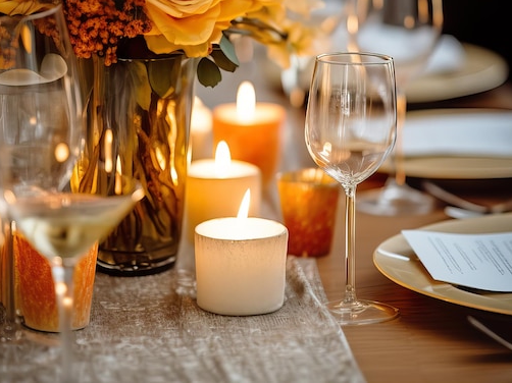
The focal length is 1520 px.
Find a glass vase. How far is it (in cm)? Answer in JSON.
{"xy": [139, 154], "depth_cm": 119.6}
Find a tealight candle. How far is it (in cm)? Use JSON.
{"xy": [241, 265], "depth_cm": 111.0}
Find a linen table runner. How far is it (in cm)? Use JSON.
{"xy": [187, 335], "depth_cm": 108.2}
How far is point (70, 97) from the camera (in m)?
1.030
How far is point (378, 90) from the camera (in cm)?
110.9
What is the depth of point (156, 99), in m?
1.200
